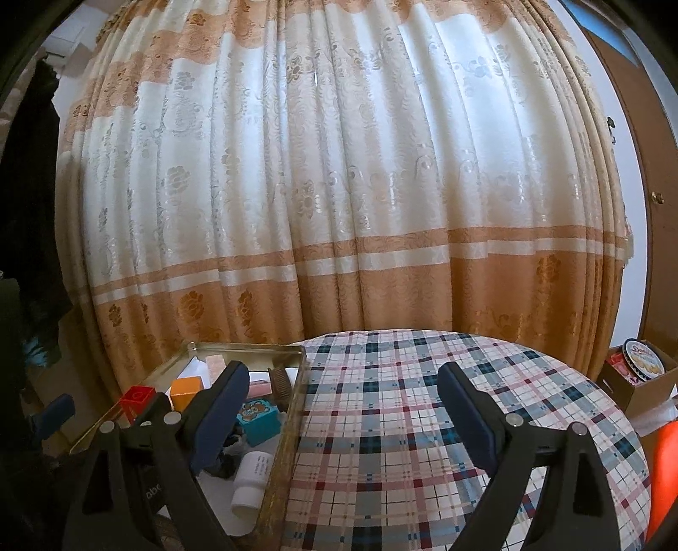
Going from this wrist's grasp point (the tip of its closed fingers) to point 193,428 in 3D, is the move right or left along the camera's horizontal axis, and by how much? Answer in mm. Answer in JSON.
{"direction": "left", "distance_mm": 45}

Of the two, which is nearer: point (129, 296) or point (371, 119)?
point (371, 119)

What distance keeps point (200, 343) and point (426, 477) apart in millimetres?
361

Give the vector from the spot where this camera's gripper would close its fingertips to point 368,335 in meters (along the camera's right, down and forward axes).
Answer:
(0.049, 0.043, 0.351)

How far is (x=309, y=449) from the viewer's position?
0.745 feet

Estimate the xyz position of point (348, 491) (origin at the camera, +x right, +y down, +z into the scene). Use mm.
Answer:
(6, 166, 171)

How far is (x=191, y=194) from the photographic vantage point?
579 mm

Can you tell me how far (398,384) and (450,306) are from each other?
232mm

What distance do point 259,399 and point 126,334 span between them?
0.79m

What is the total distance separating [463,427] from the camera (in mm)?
74

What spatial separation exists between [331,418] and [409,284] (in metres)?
0.32

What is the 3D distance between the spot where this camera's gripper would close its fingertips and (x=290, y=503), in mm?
148

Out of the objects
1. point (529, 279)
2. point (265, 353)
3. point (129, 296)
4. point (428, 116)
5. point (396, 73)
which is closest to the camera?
point (265, 353)

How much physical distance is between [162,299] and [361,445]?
0.69m

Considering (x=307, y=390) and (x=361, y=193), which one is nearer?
(x=307, y=390)

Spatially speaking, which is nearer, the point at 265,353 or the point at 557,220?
the point at 265,353

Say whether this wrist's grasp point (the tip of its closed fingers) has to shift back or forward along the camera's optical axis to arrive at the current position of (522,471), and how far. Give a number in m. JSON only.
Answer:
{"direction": "back", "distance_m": 0.088}

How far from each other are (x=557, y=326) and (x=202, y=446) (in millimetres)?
797

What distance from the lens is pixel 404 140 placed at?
446 millimetres

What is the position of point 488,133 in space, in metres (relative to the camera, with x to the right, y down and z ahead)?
(0.355, -0.386, 0.472)

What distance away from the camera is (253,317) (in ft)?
1.95

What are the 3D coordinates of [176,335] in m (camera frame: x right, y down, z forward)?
(-0.453, 0.118, 0.603)

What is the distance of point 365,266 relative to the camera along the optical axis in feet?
1.68

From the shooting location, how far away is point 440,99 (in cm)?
43.7

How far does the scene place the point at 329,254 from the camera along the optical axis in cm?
53.3

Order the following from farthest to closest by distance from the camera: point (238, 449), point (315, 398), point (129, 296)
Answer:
point (129, 296), point (315, 398), point (238, 449)

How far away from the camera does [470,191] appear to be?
1.519ft
